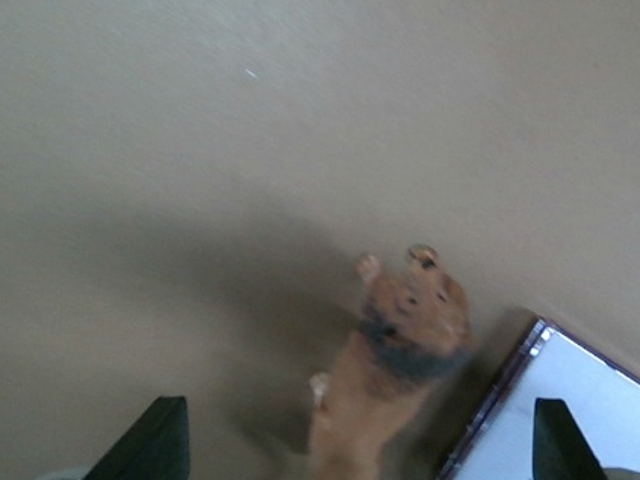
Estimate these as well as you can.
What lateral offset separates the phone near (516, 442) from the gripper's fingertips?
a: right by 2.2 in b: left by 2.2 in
a
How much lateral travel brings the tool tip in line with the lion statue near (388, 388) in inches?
right by 0.3 in
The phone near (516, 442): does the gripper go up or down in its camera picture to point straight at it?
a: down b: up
a
